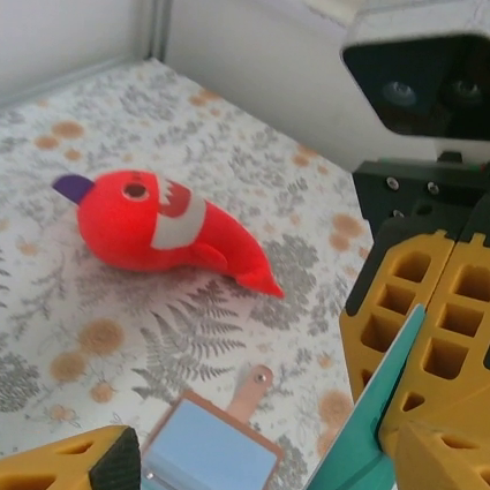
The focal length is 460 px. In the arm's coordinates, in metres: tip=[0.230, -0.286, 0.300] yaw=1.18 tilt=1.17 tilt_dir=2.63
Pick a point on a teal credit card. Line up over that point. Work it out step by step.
Teal credit card: pixel (354, 455)
Where the gripper would land: below the picture
Offset right in the picture ≈ 0.031 m
Offset up in the picture ≈ 0.008 m
Picture right, in the arm's axes = (cos(yaw), sin(yaw)) = (cos(1.18), sin(1.18)) = (0.381, 0.925)
Picture up, in the arm's axes = (-sin(yaw), cos(yaw)) = (-0.925, 0.381)
Move = offset right × picture right + offset up × picture up = 0.031 × (0.381, 0.925) + 0.008 × (-0.925, 0.381) = (0.004, 0.032) m
Goal = tip + move = (0.230, -0.286) + (0.004, 0.032) = (0.234, -0.254) m
Length of the move = √(0.004² + 0.032²) = 0.032 m
Already lined up (within 0.02 m)? 0.032 ≥ 0.02, so no
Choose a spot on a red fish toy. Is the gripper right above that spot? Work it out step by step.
Red fish toy: pixel (159, 225)
Where the gripper would land: below the picture
Offset right in the picture ≈ -0.042 m
Offset up in the picture ≈ 0.278 m
Picture right, in the arm's axes = (cos(yaw), sin(yaw)) = (cos(1.18), sin(1.18)) = (0.381, 0.925)
Picture up, in the arm's axes = (-sin(yaw), cos(yaw)) = (-0.925, 0.381)
Move = offset right × picture right + offset up × picture up = -0.042 × (0.381, 0.925) + 0.278 × (-0.925, 0.381) = (-0.273, 0.067) m
Goal = tip + move = (0.230, -0.286) + (-0.273, 0.067) = (-0.043, -0.219) m
Length of the move = √((-0.273)² + 0.067²) = 0.281 m
Lined up (within 0.02 m)? 0.281 ≥ 0.02, so no
